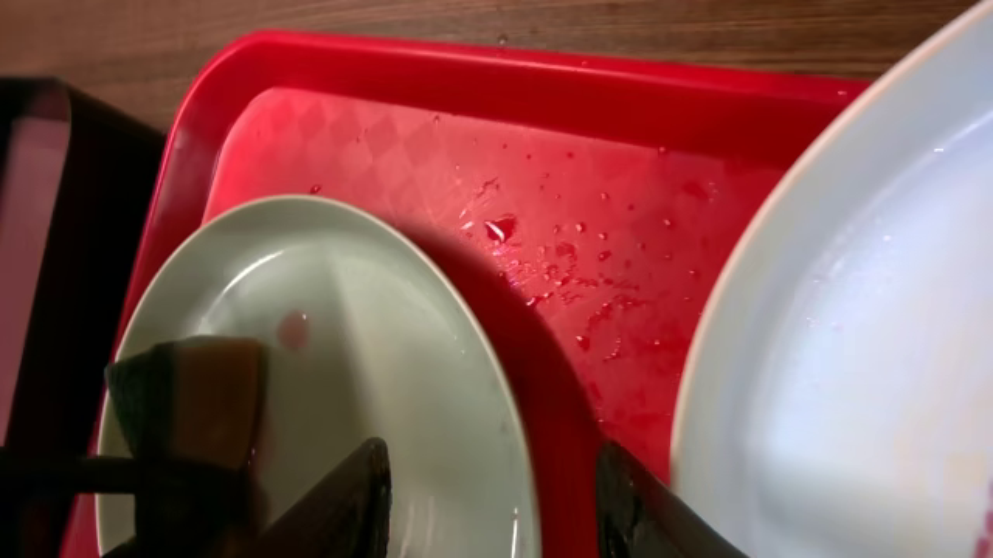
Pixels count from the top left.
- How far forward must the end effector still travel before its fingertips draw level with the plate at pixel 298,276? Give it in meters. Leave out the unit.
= 0.086
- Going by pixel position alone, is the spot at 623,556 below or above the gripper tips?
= below
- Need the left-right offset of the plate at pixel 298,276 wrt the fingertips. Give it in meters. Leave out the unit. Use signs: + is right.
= -0.067
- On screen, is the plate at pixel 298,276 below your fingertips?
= no
